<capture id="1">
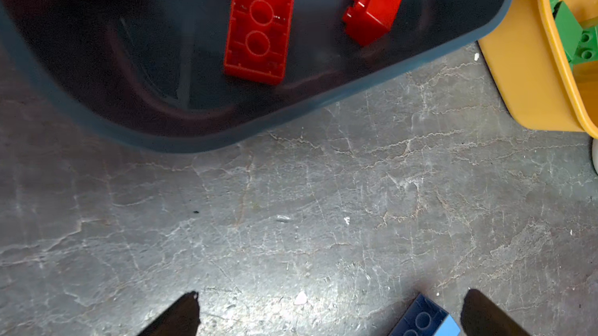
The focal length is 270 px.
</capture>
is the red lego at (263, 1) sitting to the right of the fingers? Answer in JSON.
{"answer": false}
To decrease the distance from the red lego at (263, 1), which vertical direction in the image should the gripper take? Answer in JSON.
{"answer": "up"}
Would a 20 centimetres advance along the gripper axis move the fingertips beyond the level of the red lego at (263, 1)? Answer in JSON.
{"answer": true}
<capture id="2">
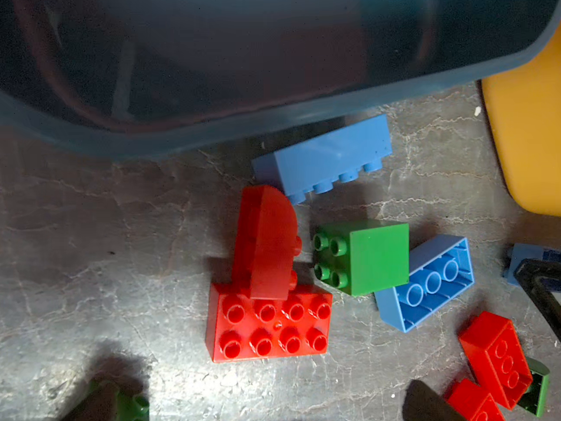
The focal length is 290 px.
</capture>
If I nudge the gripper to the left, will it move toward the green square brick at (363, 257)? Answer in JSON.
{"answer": false}
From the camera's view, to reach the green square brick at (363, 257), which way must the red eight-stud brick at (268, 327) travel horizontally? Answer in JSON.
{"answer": "right"}
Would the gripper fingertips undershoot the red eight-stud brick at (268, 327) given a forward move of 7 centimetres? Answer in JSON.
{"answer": false}
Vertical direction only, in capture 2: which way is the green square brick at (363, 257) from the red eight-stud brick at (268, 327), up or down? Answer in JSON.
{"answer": "up"}
